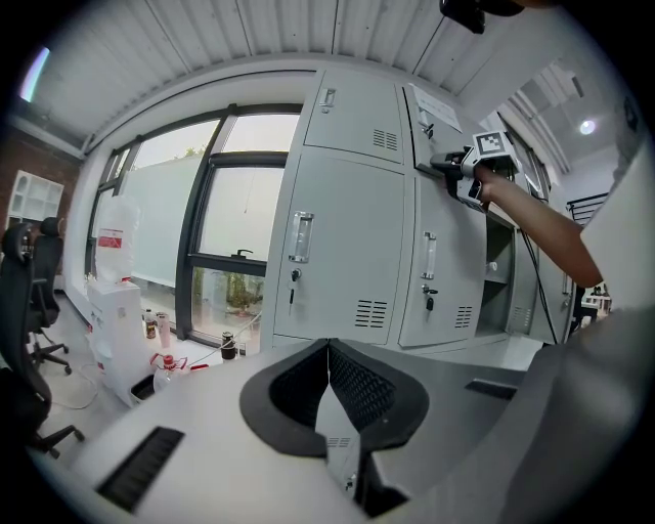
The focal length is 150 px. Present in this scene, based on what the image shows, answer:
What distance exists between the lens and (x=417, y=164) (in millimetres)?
332

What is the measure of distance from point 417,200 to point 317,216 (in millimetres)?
252

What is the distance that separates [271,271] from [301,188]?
0.636 feet

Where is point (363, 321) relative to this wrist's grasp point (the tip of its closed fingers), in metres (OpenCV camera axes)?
(0.075, 0.076, 0.217)

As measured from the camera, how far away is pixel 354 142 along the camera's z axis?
333 millimetres

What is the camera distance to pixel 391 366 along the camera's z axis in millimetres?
68

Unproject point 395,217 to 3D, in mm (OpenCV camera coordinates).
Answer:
(161, -108, 335)

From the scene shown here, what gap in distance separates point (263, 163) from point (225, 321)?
4.217 ft

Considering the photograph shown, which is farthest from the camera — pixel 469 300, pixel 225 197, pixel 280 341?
pixel 225 197

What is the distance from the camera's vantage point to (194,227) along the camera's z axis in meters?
0.977

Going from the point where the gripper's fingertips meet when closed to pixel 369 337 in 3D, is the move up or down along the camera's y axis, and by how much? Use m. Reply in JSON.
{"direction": "down", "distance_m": 0.115}

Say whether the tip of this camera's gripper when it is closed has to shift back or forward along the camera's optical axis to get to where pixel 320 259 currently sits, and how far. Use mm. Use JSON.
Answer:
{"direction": "forward", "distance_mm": 213}

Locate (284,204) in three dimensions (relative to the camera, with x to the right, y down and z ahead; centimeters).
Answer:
(-9.3, -13.1, 31.9)

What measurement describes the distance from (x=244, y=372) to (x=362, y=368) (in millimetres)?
61

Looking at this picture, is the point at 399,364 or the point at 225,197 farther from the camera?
the point at 225,197

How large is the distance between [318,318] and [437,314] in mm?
299

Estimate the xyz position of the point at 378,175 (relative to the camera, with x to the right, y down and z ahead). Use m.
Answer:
(0.125, -0.214, 0.334)

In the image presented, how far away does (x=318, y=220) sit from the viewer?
0.323 meters

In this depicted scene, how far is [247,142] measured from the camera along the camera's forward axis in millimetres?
1074

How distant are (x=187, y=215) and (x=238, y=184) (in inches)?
18.73

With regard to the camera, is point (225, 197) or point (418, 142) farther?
point (225, 197)

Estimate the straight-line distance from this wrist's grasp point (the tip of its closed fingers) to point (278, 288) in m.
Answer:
0.233

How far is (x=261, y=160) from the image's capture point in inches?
40.07

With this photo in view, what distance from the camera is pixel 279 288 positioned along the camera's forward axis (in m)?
0.316

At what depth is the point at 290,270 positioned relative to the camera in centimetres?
31.7

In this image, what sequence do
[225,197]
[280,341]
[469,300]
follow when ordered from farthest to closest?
[225,197] > [469,300] > [280,341]

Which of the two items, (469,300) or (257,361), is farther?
(469,300)
